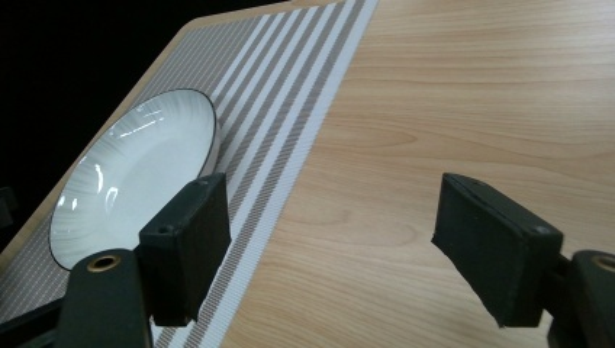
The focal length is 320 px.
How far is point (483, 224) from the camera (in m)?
0.08
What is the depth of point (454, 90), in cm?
20.9
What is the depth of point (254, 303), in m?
0.19
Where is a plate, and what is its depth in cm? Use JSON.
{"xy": [153, 152], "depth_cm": 32.0}
